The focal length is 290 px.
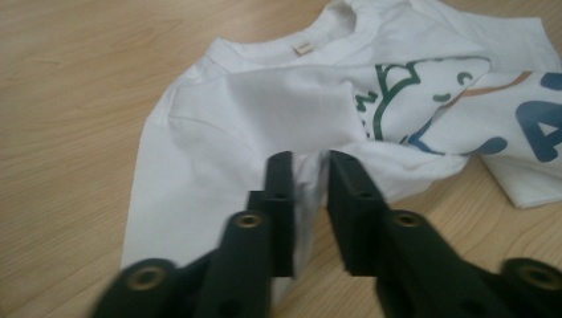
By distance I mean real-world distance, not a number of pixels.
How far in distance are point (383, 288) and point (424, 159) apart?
97 millimetres

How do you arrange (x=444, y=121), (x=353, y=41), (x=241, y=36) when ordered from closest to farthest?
1. (x=444, y=121)
2. (x=353, y=41)
3. (x=241, y=36)

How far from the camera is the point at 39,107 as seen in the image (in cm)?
18.8

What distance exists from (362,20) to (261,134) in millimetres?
132

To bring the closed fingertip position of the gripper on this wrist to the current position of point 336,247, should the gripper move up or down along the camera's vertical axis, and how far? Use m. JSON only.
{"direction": "down", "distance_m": 0.041}

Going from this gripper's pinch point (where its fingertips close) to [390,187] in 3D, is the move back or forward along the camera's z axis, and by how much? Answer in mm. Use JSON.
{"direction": "forward", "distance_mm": 27}

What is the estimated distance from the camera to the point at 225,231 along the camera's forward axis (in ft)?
0.225

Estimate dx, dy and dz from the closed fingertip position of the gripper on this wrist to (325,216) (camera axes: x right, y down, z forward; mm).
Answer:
(16, 26, 52)

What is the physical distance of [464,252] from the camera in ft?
0.530

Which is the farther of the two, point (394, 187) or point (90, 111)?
point (90, 111)

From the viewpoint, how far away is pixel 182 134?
0.180 metres

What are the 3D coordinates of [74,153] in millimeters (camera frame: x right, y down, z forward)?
(-126, -4, 174)

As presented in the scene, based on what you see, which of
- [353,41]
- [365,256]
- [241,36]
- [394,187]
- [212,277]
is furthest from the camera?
[241,36]

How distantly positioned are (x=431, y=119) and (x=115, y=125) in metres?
0.199

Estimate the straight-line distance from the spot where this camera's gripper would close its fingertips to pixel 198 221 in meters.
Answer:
0.071

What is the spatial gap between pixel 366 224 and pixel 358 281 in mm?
87

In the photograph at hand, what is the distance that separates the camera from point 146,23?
239mm

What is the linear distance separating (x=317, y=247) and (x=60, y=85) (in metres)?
0.205

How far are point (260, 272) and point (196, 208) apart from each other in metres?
0.110

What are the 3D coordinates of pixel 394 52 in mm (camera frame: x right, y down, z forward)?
(79, -75, 201)

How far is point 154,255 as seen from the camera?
0.138 meters

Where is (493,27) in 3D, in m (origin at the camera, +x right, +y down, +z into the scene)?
(0.202, -0.126, 0.271)

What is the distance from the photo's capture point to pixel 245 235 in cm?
6.7

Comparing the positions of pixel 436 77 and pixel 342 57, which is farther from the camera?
pixel 342 57

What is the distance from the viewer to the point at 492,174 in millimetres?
190

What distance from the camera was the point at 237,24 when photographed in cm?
24.8

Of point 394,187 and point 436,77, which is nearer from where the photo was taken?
point 394,187
